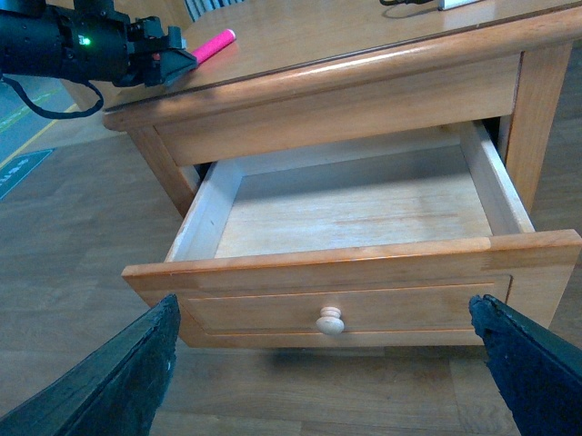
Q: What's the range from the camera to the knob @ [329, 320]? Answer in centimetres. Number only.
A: 32.2
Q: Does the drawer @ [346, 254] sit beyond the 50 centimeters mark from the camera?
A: no
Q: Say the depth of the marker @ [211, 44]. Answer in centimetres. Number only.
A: 44.6
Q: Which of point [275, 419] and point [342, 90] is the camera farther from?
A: point [275, 419]
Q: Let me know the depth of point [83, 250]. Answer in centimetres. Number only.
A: 113.4
